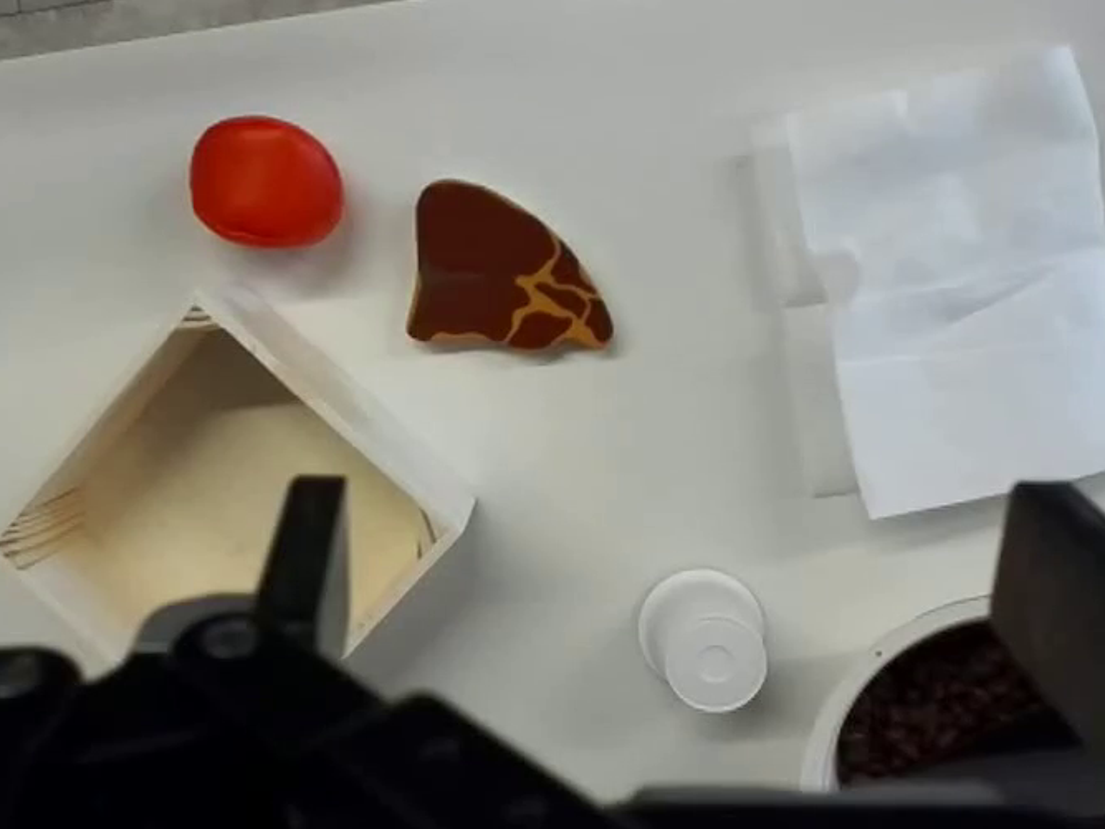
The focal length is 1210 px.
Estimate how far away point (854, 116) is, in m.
0.47
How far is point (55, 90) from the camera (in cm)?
50.1
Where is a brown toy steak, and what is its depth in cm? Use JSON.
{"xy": [508, 292], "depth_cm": 47.9}
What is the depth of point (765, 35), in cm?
46.7
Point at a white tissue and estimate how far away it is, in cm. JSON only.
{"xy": [928, 179], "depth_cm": 46.4}
